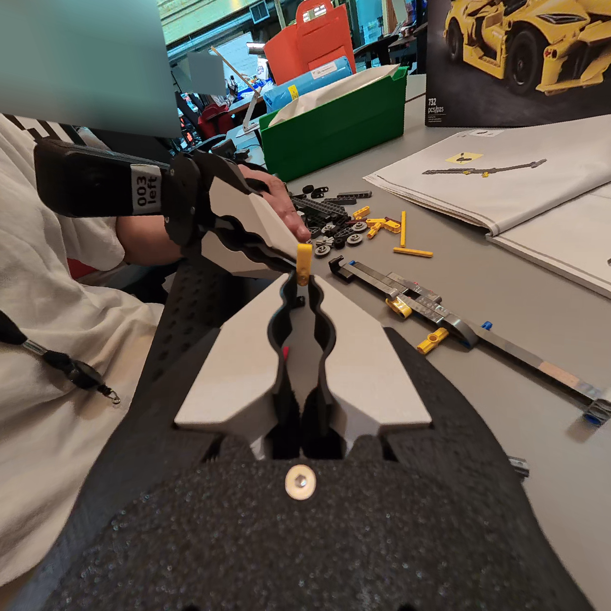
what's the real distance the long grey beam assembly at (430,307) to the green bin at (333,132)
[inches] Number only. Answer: 17.4
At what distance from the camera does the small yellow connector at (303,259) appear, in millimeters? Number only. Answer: 139
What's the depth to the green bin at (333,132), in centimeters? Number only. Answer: 48.9
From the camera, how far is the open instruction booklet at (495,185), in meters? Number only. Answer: 0.279
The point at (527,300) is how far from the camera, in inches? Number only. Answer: 7.3
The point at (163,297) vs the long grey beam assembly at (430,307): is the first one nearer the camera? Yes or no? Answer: No
